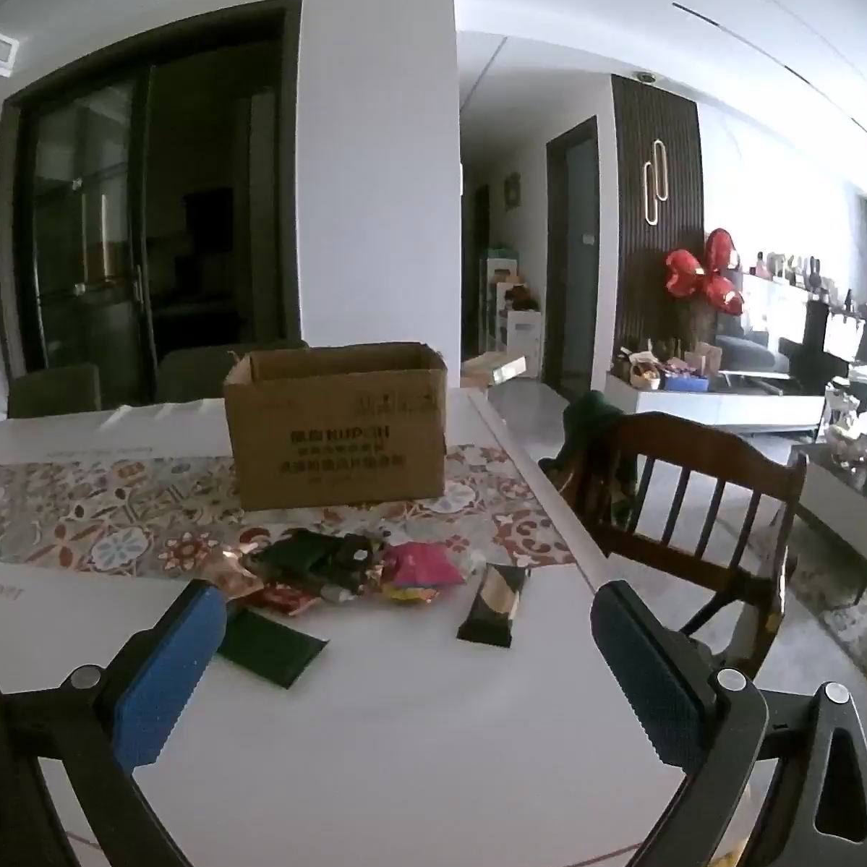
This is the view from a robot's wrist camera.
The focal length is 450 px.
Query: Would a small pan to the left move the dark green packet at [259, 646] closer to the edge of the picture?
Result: no
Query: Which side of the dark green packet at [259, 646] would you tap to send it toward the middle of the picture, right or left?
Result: left
